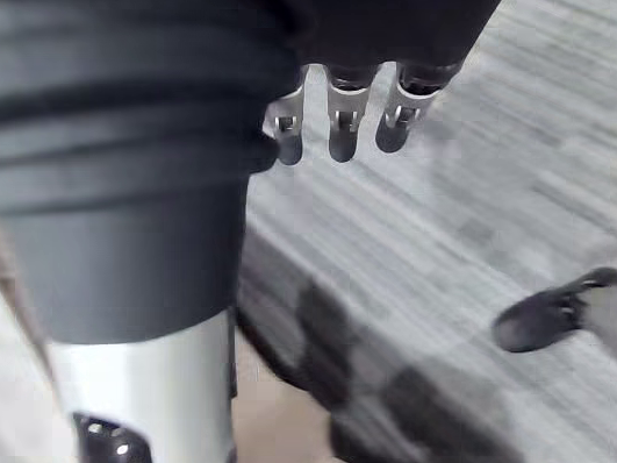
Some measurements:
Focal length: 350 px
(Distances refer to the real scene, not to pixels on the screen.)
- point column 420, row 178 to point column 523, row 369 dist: 333 millimetres.
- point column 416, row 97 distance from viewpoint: 142 millimetres.
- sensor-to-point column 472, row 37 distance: 89 millimetres.
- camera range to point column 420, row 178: 625 millimetres.
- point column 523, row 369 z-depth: 519 millimetres.
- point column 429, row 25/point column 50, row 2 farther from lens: Point column 429, row 25.
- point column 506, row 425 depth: 518 millimetres.
